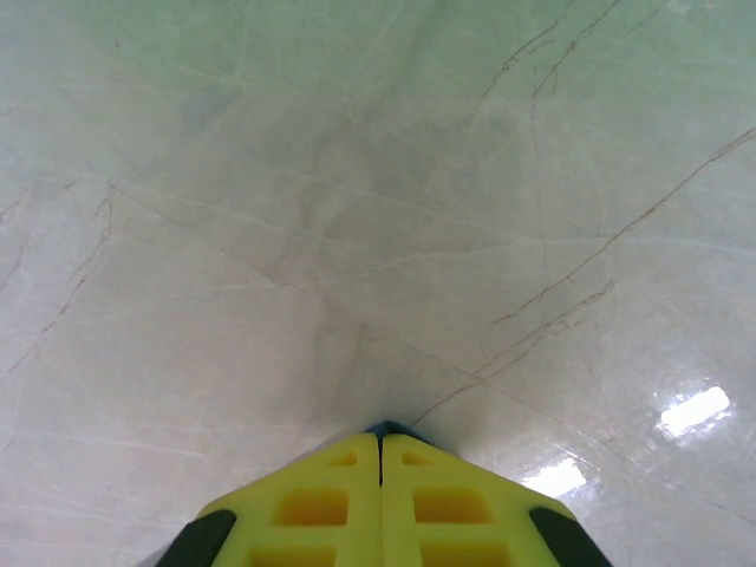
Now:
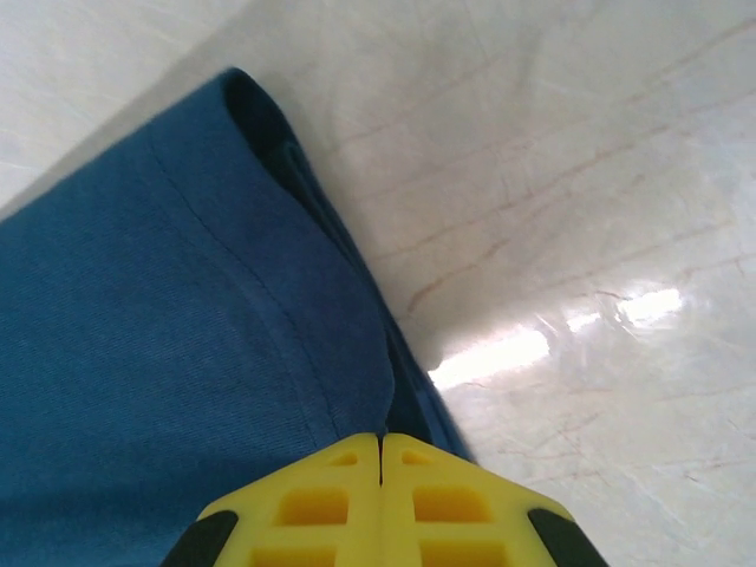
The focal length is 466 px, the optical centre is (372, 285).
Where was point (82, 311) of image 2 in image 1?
out of view
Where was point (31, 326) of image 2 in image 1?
out of view
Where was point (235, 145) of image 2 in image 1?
out of view
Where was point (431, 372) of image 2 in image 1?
out of view
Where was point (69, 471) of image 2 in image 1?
out of view
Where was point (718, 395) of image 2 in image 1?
out of view
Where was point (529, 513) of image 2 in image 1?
on the gripper
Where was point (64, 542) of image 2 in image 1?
out of view
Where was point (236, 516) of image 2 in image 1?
on the gripper
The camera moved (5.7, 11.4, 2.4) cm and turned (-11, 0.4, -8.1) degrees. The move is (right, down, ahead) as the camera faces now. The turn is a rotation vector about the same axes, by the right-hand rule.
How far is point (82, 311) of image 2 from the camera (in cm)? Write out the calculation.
In image 1: out of view, so can't triangulate
Estimated depth ≈ 11.6 cm
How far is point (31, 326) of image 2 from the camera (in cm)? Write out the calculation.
In image 1: out of view, so can't triangulate
Estimated depth ≈ 12.1 cm
